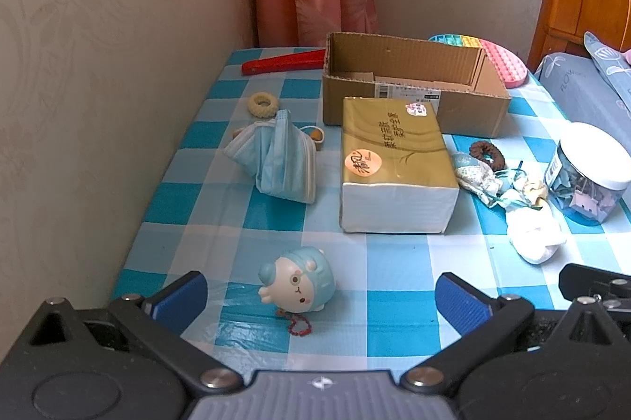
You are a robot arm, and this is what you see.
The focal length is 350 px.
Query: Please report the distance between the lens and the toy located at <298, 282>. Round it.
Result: 23cm.
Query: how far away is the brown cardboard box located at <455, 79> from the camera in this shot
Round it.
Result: 49cm.
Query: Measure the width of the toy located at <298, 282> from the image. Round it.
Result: 5cm.
